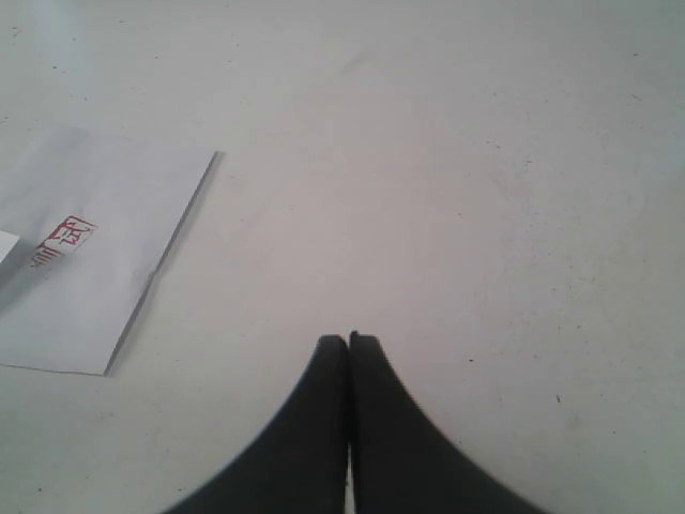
Who is nearer to the camera, point (x=91, y=295) or point (x=614, y=194)?
Options: point (x=91, y=295) | point (x=614, y=194)
point (x=91, y=295)
Point (x=315, y=287): more than 500 mm from the lens or not?
Options: No | Yes
No
depth from camera for point (x=389, y=205)
Options: 307 mm | 622 mm | 75 mm | 152 mm
307 mm
does point (x=97, y=207) exceed 100 mm in distance from the camera
Options: No | Yes
Yes
i need the depth for point (x=454, y=283)
Options: 143 mm | 1000 mm | 523 mm | 274 mm
274 mm
Depth reading at point (x=376, y=251)?
Options: 284 mm | 433 mm | 187 mm | 123 mm
284 mm
